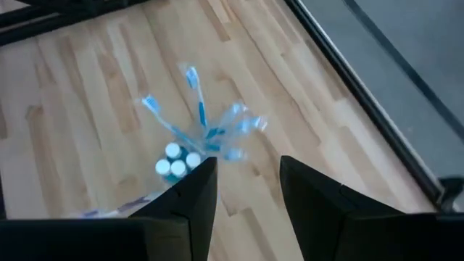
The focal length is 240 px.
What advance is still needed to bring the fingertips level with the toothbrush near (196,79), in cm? Projected onto the approach axis, the distance from the fingertips to the toothbrush near (196,79) comes to 44.0 cm.
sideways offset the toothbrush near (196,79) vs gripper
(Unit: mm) Laterally, the toothbrush near (196,79) lies away from the gripper tips by 90 mm to the left.
